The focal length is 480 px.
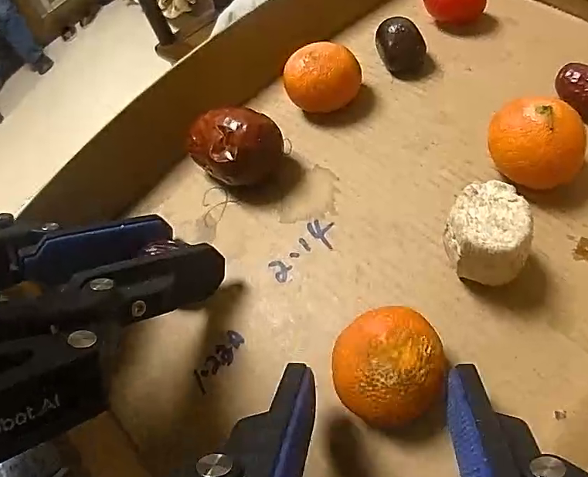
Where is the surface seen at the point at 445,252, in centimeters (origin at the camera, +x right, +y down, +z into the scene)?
(4.9, 0.5, 14.9)

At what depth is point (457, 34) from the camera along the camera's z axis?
0.209 metres

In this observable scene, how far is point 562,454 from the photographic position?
99mm

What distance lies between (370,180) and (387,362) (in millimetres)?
82

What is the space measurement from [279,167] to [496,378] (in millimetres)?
114

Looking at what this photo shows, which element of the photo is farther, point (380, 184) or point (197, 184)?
point (197, 184)

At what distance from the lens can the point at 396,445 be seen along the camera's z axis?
122 millimetres

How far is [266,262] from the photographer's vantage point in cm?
16.6

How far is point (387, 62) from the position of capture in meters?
0.197

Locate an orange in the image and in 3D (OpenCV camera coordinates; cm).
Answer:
[389,367], at (2.2, 3.1, 10.9)

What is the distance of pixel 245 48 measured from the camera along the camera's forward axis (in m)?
0.211

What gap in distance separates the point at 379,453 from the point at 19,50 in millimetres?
3111

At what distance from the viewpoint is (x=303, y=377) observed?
0.110 meters

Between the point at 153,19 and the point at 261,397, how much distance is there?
0.895 meters

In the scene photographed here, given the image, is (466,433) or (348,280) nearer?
(466,433)

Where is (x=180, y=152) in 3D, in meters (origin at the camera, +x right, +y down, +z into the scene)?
(-0.053, -0.039, 0.213)

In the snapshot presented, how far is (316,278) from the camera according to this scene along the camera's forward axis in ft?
0.517
